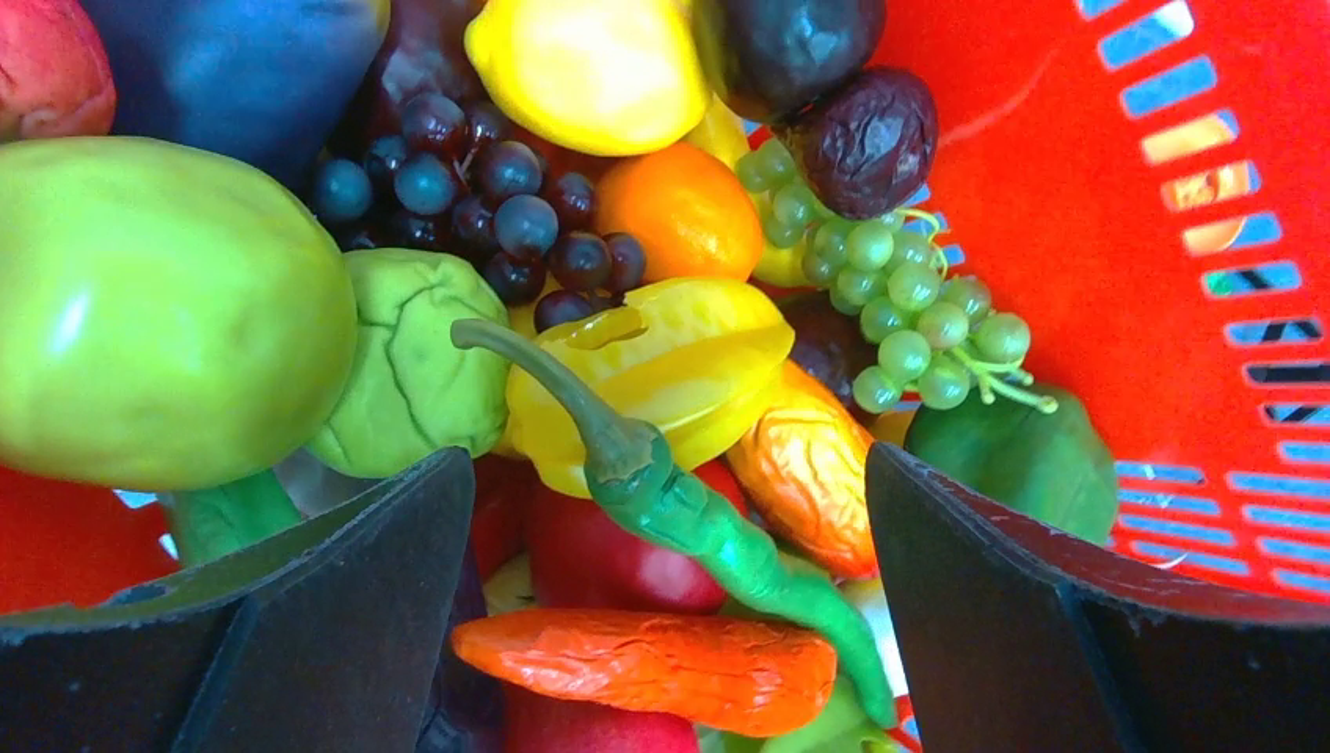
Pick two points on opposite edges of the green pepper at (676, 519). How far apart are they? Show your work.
Actual size ≈ 2.1 cm
Opposite edges: (656, 543), (707, 486)
Size in the image = √((707 − 656)² + (543 − 486)²) = 76 px
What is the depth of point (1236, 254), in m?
0.196
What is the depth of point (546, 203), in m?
0.216
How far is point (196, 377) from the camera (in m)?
0.128
